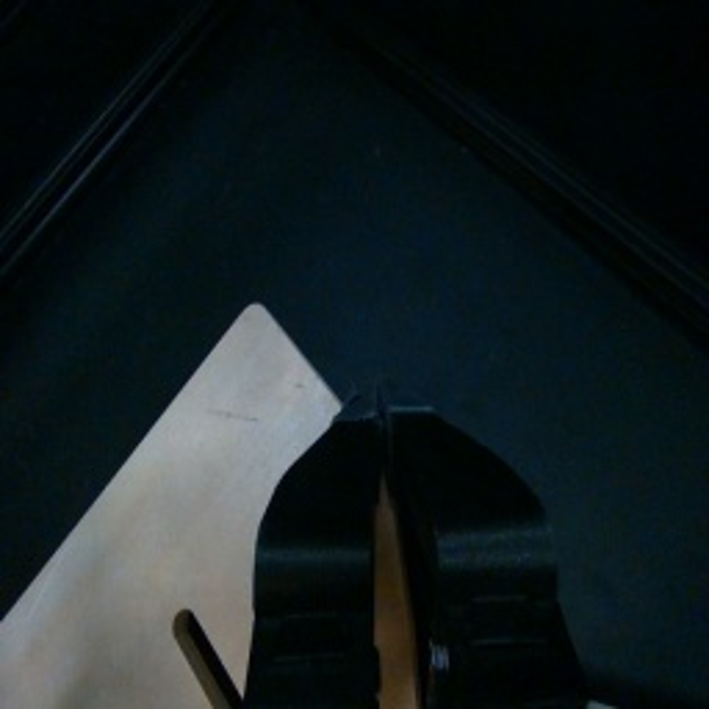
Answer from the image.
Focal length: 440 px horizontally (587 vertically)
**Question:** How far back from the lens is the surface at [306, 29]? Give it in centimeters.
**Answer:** 34.8cm

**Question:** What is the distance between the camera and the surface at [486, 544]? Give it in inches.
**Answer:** 2.8in

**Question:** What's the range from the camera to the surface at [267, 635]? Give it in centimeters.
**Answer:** 7.1cm

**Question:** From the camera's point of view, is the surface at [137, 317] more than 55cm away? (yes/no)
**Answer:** no

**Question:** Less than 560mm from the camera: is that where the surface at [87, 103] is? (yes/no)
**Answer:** yes

